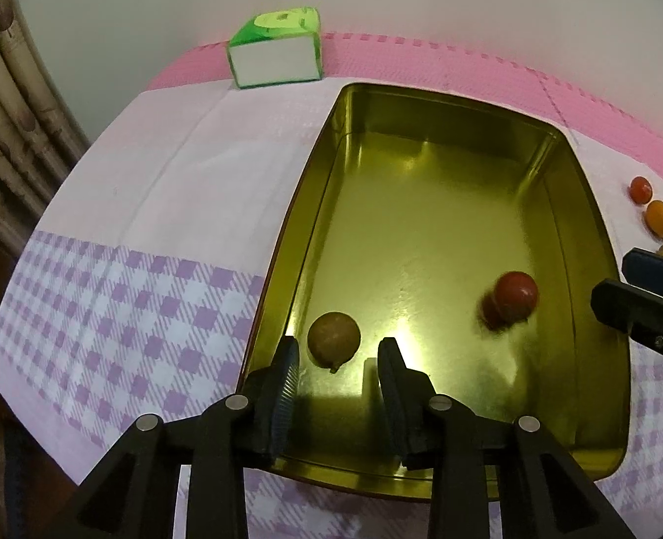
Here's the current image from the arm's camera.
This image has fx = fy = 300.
Query: Let me know the depth of the point at column 357, row 128.
a: 222 mm
b: 404 mm
Result: a
Query: From this vantage point, how far off is the gold metal tray at pixel column 433, row 237?
a: 180 mm
b: 779 mm
c: 374 mm
Result: a
Query: Which of the green tissue box at pixel column 278, row 48 or the red tomato at pixel column 515, row 294 is the shorter distance from the camera?
a: the red tomato
b: the green tissue box
Result: a
Query: What's the distance from my viewpoint to the brown round fruit at pixel column 333, row 340?
a: 133 mm
b: 65 mm
Result: a
Query: Quick one: how much further out is the point at column 277, row 21 than the point at column 83, row 277?
a: 45 mm
b: 68 mm
Result: b
Query: quick q: the point at column 140, row 322 farther from cam than the point at column 360, row 496?
a: Yes
b: No
Result: a
Query: Which is nearer to the camera, would you say: the point at column 294, row 207 or the point at column 329, row 158?
a: the point at column 329, row 158
b: the point at column 294, row 207
Result: b
